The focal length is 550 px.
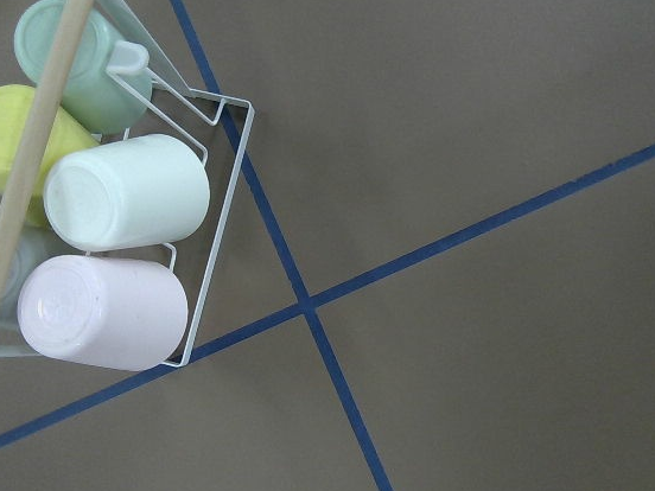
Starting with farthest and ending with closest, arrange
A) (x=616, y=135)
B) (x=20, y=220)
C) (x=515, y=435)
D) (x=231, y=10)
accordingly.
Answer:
(x=231, y=10) → (x=616, y=135) → (x=515, y=435) → (x=20, y=220)

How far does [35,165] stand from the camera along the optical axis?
12.05 inches

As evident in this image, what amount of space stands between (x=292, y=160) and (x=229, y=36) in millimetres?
128

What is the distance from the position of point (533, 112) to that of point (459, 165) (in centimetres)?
7.3

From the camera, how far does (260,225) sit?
0.46m

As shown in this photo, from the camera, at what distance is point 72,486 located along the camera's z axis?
0.44 metres

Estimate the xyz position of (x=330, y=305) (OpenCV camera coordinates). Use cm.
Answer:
(0.2, 4.9, 44.6)

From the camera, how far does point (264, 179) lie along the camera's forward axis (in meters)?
0.47

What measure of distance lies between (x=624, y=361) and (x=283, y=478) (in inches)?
10.89

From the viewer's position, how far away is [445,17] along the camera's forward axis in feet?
1.56

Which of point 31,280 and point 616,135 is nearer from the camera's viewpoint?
point 31,280

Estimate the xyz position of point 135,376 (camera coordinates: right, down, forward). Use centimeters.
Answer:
(-15.9, 10.9, 45.0)

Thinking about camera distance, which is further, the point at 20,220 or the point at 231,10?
the point at 231,10

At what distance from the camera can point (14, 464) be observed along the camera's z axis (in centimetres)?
44.7

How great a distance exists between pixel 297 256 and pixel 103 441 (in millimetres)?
220

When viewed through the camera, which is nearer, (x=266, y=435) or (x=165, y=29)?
(x=266, y=435)

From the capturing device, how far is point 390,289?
444 millimetres

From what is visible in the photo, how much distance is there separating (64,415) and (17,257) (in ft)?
0.65

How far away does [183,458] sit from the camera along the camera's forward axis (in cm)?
43.7

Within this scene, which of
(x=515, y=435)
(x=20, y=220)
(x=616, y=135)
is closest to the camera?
(x=20, y=220)

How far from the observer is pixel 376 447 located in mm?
426

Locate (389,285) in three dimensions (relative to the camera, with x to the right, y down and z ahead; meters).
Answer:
(0.050, 0.032, 0.445)

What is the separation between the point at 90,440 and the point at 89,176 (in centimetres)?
25.2
